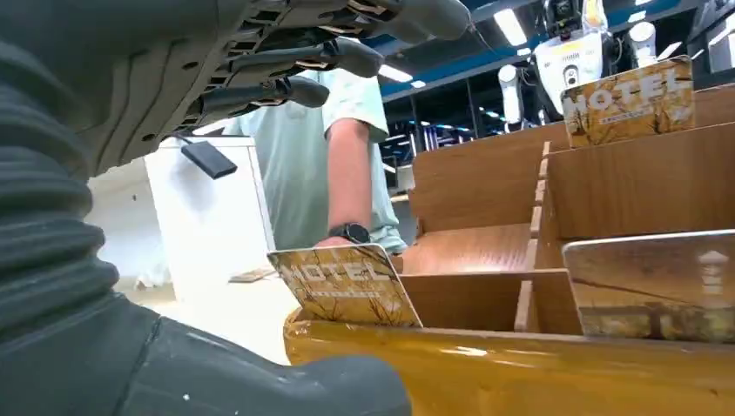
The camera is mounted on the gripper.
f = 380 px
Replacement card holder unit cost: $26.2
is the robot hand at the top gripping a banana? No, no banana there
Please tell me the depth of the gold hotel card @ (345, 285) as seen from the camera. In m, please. 0.137 meters
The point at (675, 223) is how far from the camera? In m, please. 0.190 meters
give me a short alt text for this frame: Robot hand near wooden card holder
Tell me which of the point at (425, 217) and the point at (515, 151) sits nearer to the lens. the point at (515, 151)
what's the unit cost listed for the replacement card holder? The replacement card holder is listed at $26.2.
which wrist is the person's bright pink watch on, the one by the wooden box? The watch is black, not pink; can't tell which wrist
